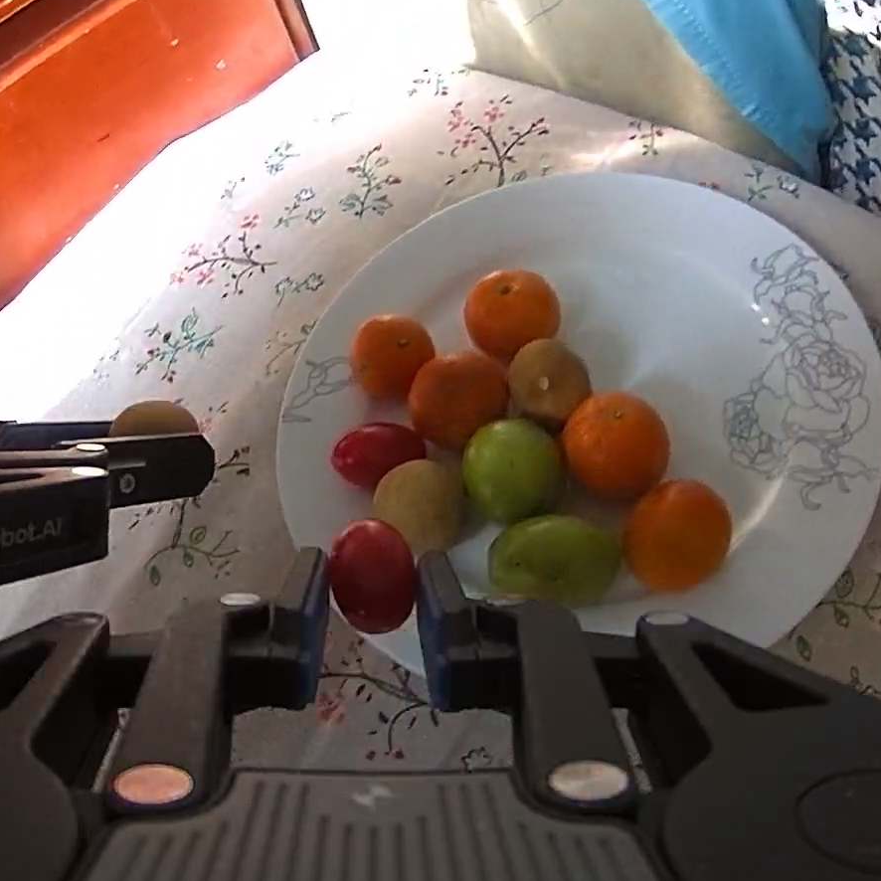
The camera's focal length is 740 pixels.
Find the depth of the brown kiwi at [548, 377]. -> Looks like 21.8 cm.
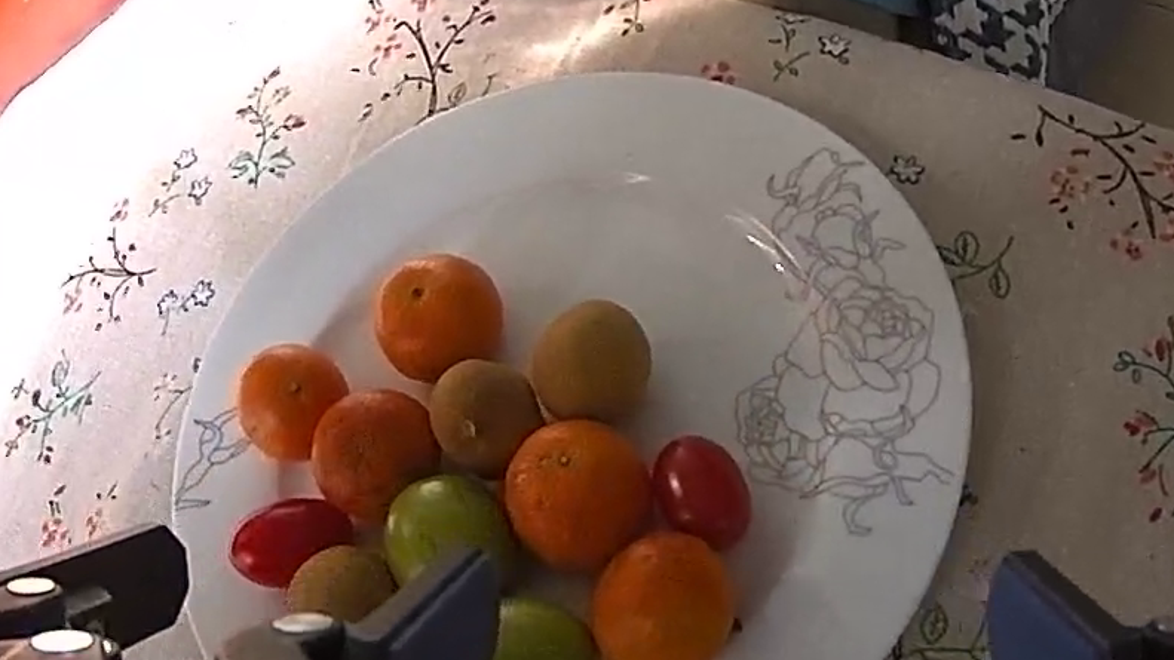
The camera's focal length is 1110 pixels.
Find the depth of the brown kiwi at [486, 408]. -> Looks like 24.2 cm.
